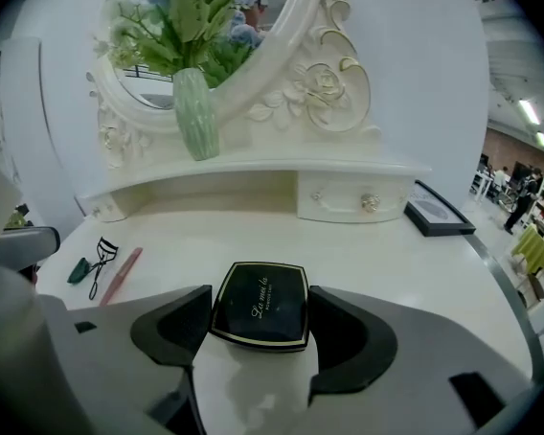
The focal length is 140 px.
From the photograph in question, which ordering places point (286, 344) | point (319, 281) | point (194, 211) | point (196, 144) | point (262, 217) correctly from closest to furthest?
point (286, 344) < point (319, 281) < point (196, 144) < point (262, 217) < point (194, 211)

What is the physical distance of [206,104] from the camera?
0.147 m

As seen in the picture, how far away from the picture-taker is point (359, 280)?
126 mm

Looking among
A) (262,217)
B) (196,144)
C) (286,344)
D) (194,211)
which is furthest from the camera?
(194,211)

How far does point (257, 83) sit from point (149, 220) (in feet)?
1.053

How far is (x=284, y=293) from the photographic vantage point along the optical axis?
102 mm

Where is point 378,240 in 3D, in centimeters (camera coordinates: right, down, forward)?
(13.7, 3.0, 16.3)

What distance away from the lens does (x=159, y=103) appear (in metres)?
0.213

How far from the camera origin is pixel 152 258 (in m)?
0.159

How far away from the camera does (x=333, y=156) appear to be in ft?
0.524

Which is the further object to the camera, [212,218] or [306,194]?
[212,218]

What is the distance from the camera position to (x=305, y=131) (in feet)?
0.757

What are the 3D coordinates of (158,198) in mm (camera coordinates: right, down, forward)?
(-296, -49, 316)

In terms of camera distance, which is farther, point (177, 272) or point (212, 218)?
point (212, 218)

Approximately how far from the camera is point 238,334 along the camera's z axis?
80 mm

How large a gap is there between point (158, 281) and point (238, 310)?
0.113 m

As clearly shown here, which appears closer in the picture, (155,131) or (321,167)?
(321,167)

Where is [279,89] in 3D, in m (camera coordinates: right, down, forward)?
(0.015, -0.213, 0.195)

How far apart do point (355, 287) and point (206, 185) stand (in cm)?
32.4

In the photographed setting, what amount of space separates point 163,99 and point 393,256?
494mm

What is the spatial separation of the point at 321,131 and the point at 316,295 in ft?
0.820

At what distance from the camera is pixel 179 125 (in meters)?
0.152

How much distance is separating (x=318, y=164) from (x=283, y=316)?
14.3 centimetres
